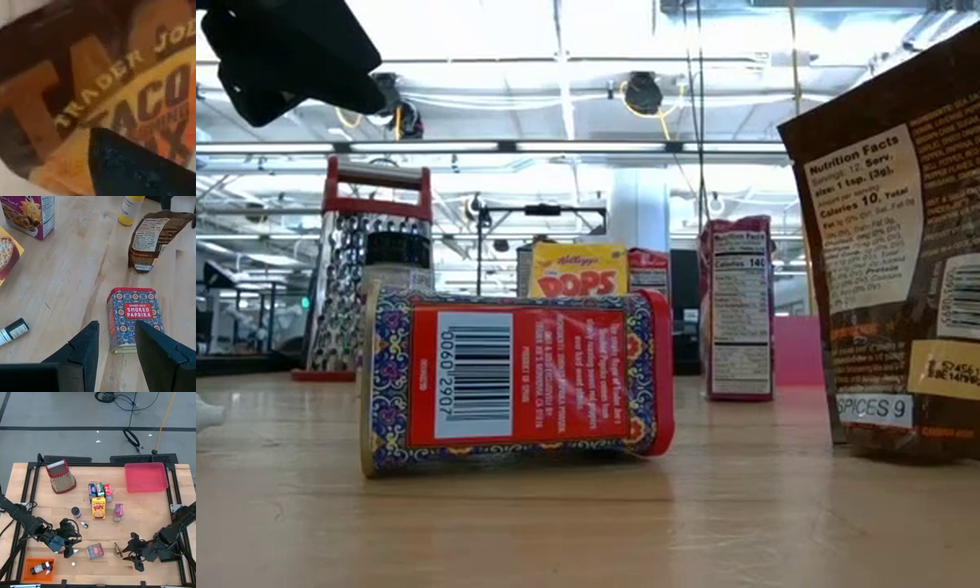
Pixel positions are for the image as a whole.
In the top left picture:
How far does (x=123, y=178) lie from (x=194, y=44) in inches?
1.91

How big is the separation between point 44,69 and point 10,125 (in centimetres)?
1.7

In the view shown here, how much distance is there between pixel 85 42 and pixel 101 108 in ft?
0.074

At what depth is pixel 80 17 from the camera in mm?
96

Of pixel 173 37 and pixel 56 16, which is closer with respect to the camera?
pixel 56 16

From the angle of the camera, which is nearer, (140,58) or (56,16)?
(56,16)

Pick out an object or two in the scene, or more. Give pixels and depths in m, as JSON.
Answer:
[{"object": "brown taco packet", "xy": [122, 98], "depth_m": 0.118}]

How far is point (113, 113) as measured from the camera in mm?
120

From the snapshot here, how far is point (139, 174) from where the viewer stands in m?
0.084

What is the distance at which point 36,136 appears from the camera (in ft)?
0.359

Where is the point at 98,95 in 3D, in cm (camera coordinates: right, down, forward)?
(0.0, -0.1, 11.2)

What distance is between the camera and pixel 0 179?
19.8cm

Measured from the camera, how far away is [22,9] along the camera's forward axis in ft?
0.786

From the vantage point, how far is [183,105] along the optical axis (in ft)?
0.450

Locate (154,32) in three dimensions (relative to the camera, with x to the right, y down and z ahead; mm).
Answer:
(13, -16, 110)

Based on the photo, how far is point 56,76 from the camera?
0.332ft
